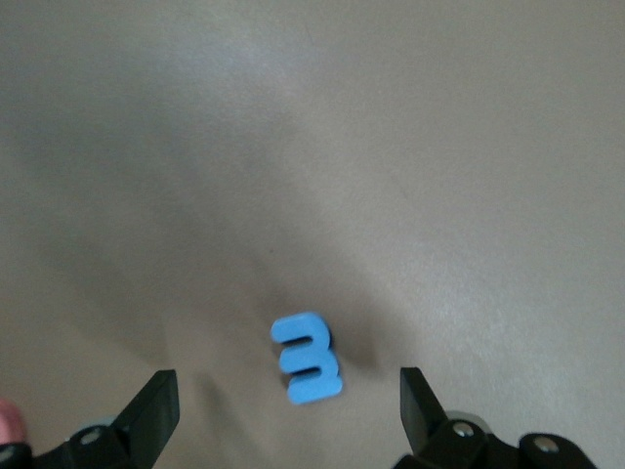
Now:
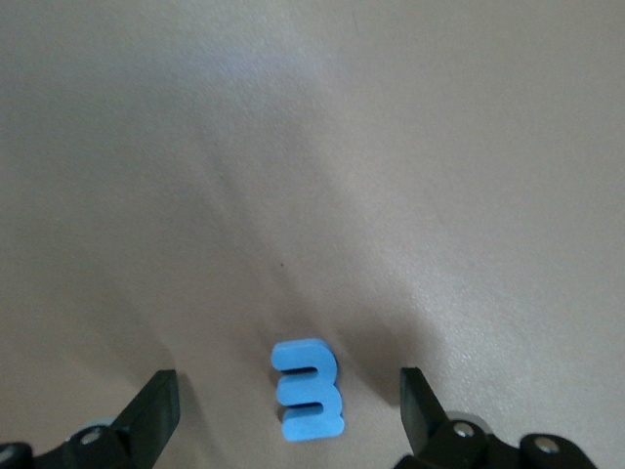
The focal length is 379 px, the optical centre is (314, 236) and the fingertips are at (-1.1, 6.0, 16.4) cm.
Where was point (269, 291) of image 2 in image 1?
[262, 274]
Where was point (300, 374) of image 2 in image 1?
[299, 344]
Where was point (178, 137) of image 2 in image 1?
[169, 152]
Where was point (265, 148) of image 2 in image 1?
[244, 151]
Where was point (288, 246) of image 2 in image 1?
[275, 234]
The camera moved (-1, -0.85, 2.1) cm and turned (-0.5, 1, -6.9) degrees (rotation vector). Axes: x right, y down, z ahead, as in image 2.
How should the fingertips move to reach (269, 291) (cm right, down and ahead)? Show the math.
In image 1: (262, 274)
Lens distortion: small
Corrected for the turn = (262, 274) rotated by (0.5, -1, 6.9) degrees = (251, 264)
Disparity in y = 264 − 291 = -27 px
Pixels from centre = 264 − 236 = 28 px
Depth = (focal length × move down − pixels from centre × move ahead) / disparity = (379 × (-0.85) − 28 × 2.1) / (-27) = (-322.15 − 58.8) / (-27) = -380.95 / (-27) = 14.1 cm
Right of the camera = (x − centre x) × depth / focal length = (269 − 314) × 14.1 / 379 = -1.7 cm
Down from the camera = (y − centre y) × depth / focal length = (291 − 236) × 14.1 / 379 = 2.0 cm
From the fingertips = (right, down, depth) − fingertips = (-1.7, 2.0, 14.1) − (-1.1, 6.0, 16.4) = (-0.6, -4.0, -2.3) cm
If I closed now, would that point be between the fingertips? no
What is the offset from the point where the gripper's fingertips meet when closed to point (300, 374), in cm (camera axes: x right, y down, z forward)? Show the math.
In image 1: (299, 344)
Lens distortion: small
Corrected for the turn = (299, 344) rotated by (0.5, -1, 6.9) degrees = (280, 338)
Disparity in y = 338 − 374 = -36 px
Pixels from centre = 338 − 236 = 102 px
Depth = (focal length × move down − pixels from centre × move ahead) / disparity = (379 × (-0.85) − 102 × 2.1) / (-36) = (-322.15 − 214.2) / (-36) = -536.35 / (-36) = 14.9 cm
Right of the camera = (x − centre x) × depth / focal length = (300 − 314) × 14.9 / 379 = -0.6 cm
Down from the camera = (y − centre y) × depth / focal length = (374 − 236) × 14.9 / 379 = 5.4 cm
From the fingertips = (right, down, depth) − fingertips = (-0.6, 5.4, 14.9) − (-1.1, 6.0, 16.4) = (0.5, -0.6, -1.5) cm
If I closed now, would that point be between the fingertips? yes
